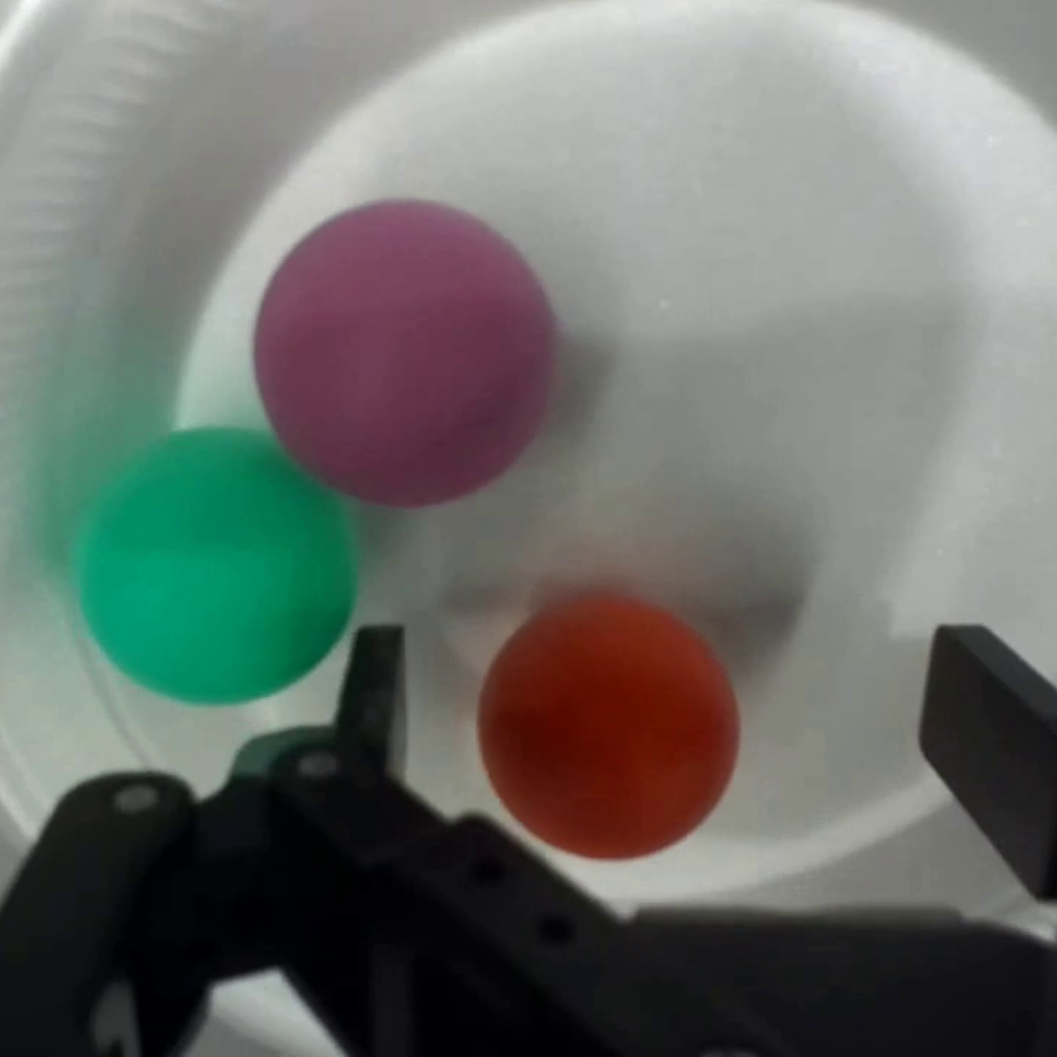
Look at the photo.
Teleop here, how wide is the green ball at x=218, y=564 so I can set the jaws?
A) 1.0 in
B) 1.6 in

B)

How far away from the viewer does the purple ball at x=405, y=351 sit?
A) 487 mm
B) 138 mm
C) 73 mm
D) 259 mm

B)

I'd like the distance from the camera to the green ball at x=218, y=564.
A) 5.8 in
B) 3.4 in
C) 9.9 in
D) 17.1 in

A)

